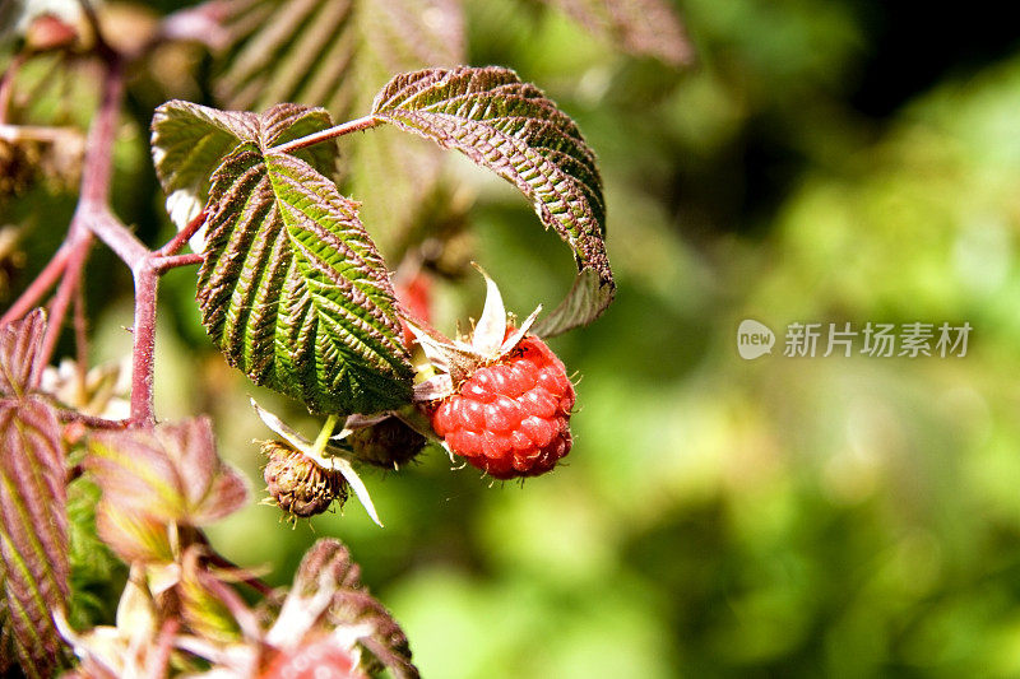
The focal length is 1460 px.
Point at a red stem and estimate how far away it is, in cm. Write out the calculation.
Position in the image: (144, 347)
Edge pixels: (142, 426), (147, 261)
Size in pixels = √((147 - 142)² + (426 - 261)²) = 165 px
True size ≈ 2.1 cm
Distance from the camera = focal length × true size / size in pixels = 1460 × 2.1 / 165 = 18.6 cm
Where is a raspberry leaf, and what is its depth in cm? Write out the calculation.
Position in the image: (283, 257)
Edge pixels: (196, 105), (367, 410)
Size in pixels = √((367 - 196)² + (410 - 105)²) = 350 px
True size ≈ 4.4 cm
Distance from the camera = focal length × true size / size in pixels = 1460 × 4.4 / 350 = 18.4 cm
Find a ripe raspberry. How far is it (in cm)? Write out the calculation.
Position in the image: (510, 413)
Edge pixels: (462, 455), (562, 367)
Size in pixels = √((562 - 462)² + (455 - 367)²) = 133 px
True size ≈ 1.8 cm
Distance from the camera = focal length × true size / size in pixels = 1460 × 1.8 / 133 = 19.8 cm
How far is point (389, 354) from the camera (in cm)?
18.1
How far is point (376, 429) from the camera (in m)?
0.196
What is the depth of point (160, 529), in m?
0.175
